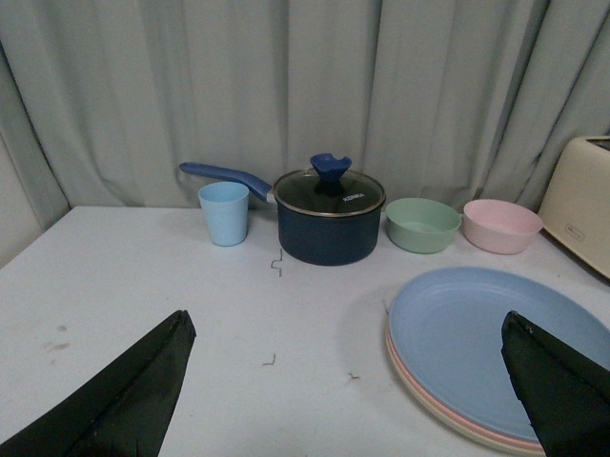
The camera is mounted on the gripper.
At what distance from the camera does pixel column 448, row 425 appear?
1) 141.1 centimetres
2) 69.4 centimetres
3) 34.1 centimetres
3) 34.1 centimetres
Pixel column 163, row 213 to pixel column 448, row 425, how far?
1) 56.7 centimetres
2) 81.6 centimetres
1) 56.7 centimetres
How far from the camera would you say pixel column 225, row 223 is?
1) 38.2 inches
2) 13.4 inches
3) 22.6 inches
3) 22.6 inches
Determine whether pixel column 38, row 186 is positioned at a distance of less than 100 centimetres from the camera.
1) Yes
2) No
1) Yes
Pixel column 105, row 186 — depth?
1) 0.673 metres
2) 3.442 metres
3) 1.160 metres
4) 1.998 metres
1) 0.673 metres
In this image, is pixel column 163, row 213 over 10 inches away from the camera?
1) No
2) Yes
2) Yes
